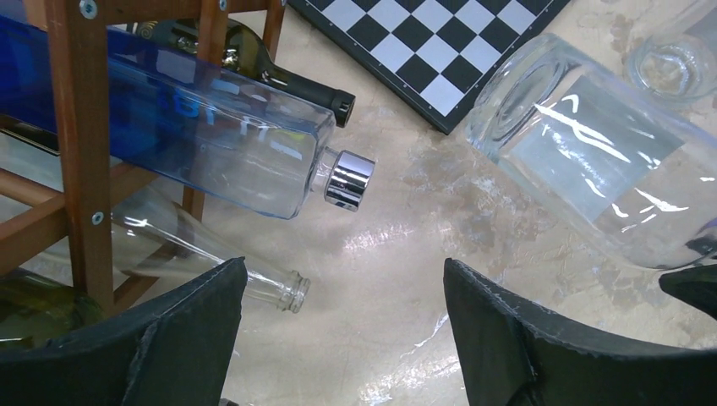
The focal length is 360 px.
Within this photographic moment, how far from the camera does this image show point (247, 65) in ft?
0.927

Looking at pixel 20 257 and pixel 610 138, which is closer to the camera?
pixel 20 257

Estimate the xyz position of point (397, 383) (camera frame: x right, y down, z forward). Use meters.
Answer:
(0.031, 0.164, 0.335)

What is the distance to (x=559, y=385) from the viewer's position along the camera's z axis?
6.3 cm

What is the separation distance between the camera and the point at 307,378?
1.079 ft

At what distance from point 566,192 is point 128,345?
24.6 cm

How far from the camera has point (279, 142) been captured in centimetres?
20.1

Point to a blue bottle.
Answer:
(186, 126)

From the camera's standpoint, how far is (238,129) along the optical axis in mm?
201

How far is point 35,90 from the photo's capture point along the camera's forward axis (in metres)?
0.209

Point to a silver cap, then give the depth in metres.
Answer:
(347, 180), 0.211 metres

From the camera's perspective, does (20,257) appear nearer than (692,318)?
Yes

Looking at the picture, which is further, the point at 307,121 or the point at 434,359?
the point at 434,359

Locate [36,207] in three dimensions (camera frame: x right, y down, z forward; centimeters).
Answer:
(-15.9, 0.1, 17.4)

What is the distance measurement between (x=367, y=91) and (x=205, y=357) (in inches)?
13.48

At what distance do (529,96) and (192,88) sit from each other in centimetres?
20.7

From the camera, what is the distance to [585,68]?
23.1cm

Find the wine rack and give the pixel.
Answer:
(71, 126)

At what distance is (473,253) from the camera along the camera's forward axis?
0.371m

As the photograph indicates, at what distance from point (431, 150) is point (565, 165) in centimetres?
17.3
